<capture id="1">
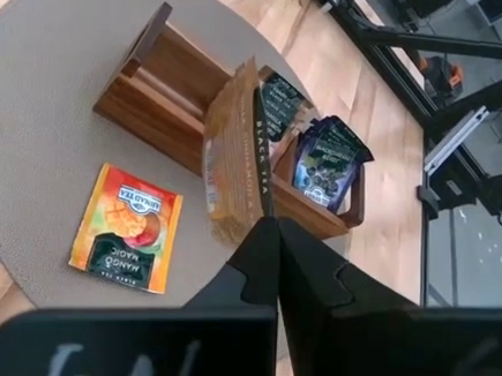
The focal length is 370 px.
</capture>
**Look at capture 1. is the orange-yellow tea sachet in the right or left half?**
left

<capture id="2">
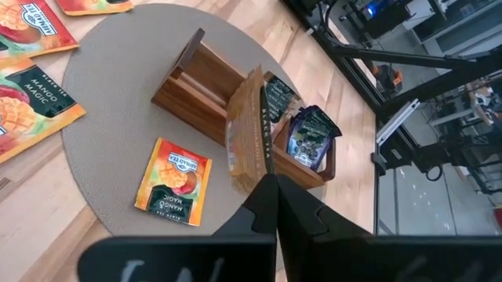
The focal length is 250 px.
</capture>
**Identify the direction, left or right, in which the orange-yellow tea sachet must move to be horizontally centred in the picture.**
right

